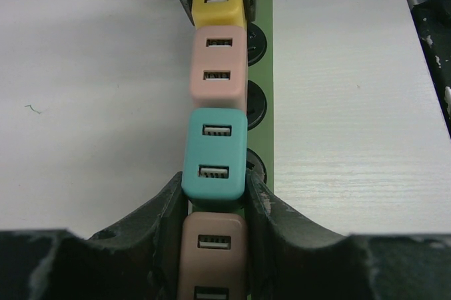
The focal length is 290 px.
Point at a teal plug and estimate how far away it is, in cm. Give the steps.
Pixel: (216, 137)
Endpoints: (185, 157), (245, 161)
Apparent span = √((245 − 185)² + (161 − 157)²) = 60 px
Physical span ≈ 2.5 cm
Depth = focal length × physical span ÷ apparent span = 290 × 2.5 ÷ 60 = 12.1 cm
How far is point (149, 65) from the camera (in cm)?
23.5
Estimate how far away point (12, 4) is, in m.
0.279
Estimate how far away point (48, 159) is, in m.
0.215
